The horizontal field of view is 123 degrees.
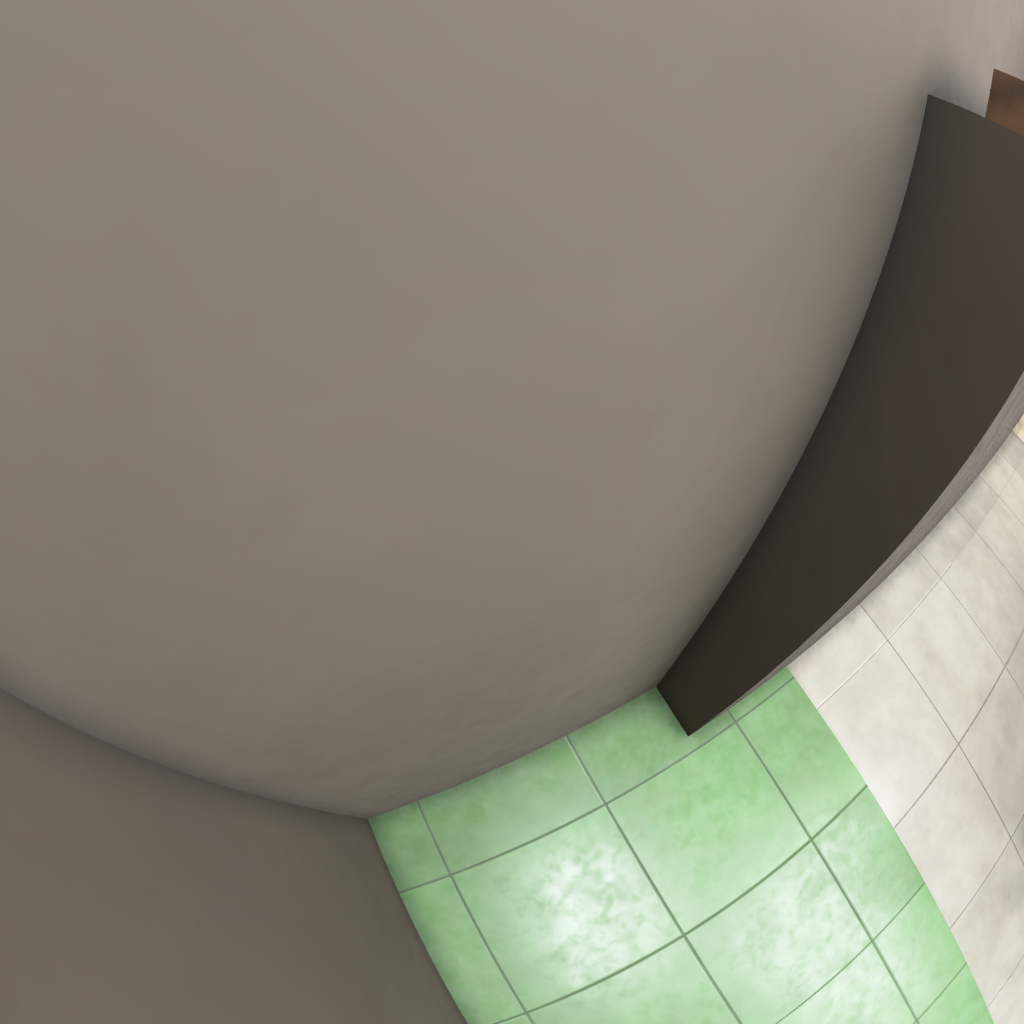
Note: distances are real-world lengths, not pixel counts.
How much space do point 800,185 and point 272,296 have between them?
22.4 centimetres

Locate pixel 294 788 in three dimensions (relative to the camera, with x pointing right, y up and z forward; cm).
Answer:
(-23.8, -30.3, 42.5)

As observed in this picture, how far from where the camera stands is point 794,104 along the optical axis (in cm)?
12.1

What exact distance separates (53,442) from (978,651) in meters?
1.605

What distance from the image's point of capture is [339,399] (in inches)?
5.87

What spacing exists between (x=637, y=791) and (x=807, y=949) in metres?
0.500

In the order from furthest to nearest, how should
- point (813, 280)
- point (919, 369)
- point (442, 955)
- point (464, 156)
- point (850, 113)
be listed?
point (442, 955) > point (919, 369) > point (813, 280) > point (850, 113) > point (464, 156)

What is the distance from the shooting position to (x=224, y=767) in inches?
12.50

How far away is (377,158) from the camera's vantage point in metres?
0.098

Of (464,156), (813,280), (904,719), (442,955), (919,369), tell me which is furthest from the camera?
(904,719)

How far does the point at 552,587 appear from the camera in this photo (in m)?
0.320

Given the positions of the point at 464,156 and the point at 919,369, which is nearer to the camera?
the point at 464,156

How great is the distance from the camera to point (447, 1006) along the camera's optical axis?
1.499 ft

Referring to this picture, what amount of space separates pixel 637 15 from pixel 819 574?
0.454 metres

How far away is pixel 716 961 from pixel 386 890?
58.5 centimetres

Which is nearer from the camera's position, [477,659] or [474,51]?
[474,51]

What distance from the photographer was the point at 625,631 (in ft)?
1.562

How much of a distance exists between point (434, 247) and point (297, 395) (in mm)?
63

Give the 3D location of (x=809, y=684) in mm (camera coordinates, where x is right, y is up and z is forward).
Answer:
(631, -366, 831)

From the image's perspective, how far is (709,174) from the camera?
0.139m

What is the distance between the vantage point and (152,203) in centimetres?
7.7

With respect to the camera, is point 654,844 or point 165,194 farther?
point 654,844

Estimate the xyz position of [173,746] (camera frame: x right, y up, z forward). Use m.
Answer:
(-0.249, -0.172, 0.259)
